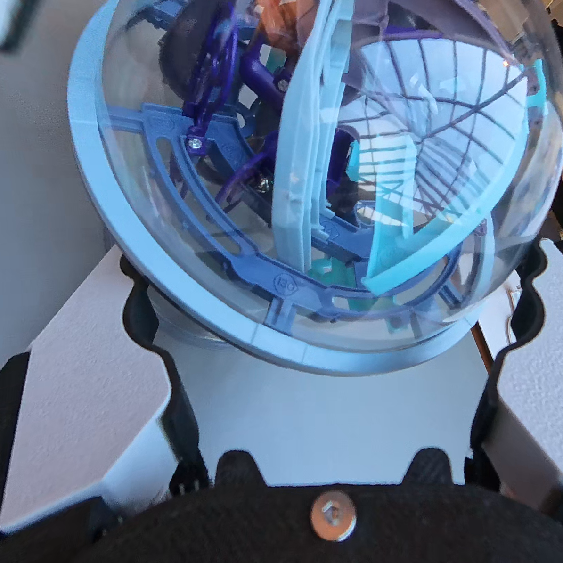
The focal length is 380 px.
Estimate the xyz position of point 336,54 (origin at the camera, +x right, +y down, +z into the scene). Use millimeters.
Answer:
(14, -55, 87)

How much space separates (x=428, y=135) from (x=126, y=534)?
0.303 feet

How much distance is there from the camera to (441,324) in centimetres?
10.7

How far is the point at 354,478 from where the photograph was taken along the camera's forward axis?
206 mm

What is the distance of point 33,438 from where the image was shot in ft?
0.239

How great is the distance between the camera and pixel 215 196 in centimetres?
9.5

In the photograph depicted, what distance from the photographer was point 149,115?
0.098 m

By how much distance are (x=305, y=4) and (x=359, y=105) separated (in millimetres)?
27

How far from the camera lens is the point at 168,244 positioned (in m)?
0.097

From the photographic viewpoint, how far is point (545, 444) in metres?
0.058

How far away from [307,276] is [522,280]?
0.234ft

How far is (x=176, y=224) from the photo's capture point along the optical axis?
0.318 feet

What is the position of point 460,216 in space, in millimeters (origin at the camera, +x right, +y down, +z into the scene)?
(44, -16, 87)

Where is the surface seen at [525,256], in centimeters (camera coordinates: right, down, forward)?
(7.3, -0.8, 10.4)

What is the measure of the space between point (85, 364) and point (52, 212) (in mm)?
110

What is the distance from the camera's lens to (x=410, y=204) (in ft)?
0.286
